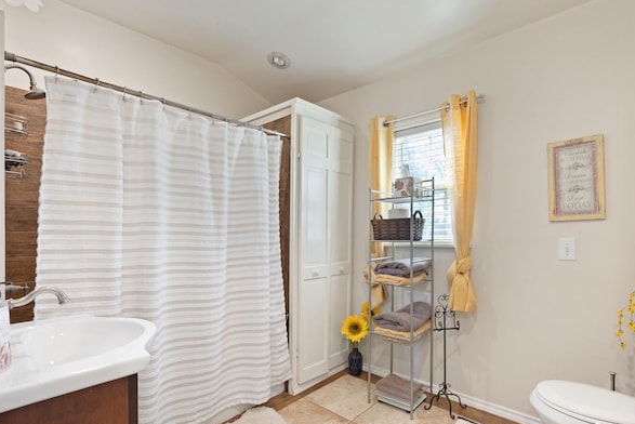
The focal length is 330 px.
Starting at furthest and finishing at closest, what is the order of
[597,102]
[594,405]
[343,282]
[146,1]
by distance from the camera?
[343,282] > [146,1] > [597,102] > [594,405]

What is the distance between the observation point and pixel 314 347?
8.26 ft

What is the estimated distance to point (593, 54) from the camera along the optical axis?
1798mm

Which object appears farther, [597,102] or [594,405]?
[597,102]

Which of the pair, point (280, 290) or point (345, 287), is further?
point (345, 287)

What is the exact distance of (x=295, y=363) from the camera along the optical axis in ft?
7.88

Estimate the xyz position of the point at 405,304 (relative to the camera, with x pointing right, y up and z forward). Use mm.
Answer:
(662, -697, 2515)

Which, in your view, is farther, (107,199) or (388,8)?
(388,8)

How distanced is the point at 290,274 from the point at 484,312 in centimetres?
131

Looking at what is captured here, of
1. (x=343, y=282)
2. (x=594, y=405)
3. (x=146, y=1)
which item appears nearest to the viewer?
(x=594, y=405)

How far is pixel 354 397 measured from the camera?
2.36 meters

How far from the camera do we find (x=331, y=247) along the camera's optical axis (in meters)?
2.66

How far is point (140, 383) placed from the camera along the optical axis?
1.62 m

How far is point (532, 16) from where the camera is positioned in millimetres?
1955

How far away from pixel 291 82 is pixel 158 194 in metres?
1.65

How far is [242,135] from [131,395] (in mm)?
1560

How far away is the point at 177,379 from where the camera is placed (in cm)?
184

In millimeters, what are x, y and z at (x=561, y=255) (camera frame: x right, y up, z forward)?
(1378, -247, 1866)

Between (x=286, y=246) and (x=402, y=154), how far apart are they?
1162mm

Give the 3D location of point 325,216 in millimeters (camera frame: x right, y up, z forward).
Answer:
(60, -38, 2611)

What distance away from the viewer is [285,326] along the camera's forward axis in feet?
7.70

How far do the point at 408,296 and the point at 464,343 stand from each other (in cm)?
48

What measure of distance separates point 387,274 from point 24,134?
82.4 inches
